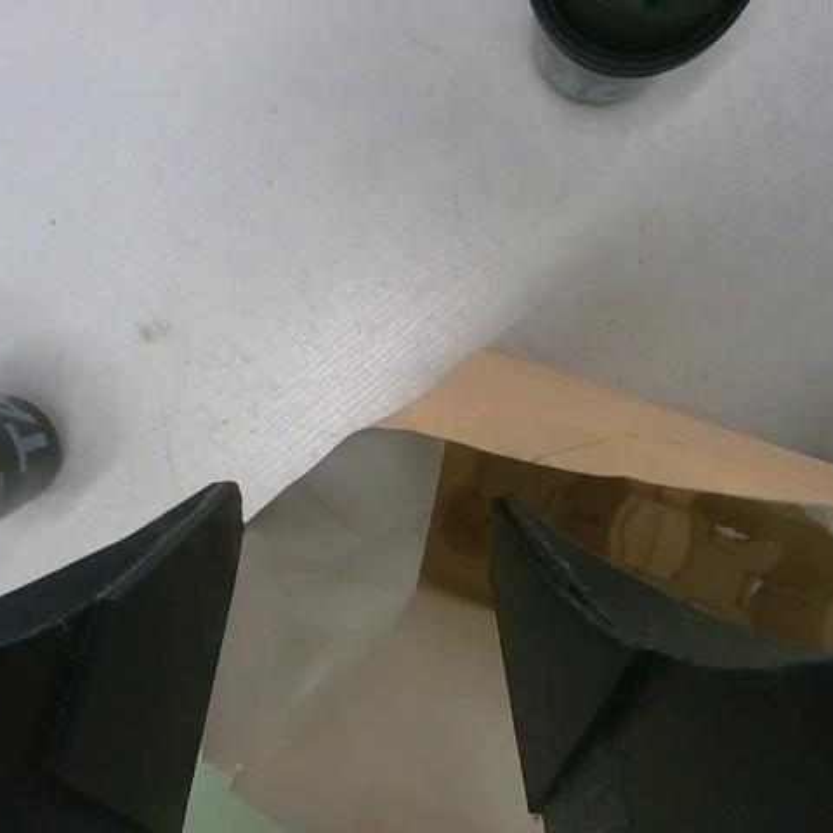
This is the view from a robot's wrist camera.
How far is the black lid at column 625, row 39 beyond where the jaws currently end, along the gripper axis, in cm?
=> Ignoring sideways offset, the black lid at column 625, row 39 is ahead of the fingertips along the approach axis by 19.2 centimeters.
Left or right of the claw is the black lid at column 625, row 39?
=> With the gripper as reference, the black lid at column 625, row 39 sits to the right.
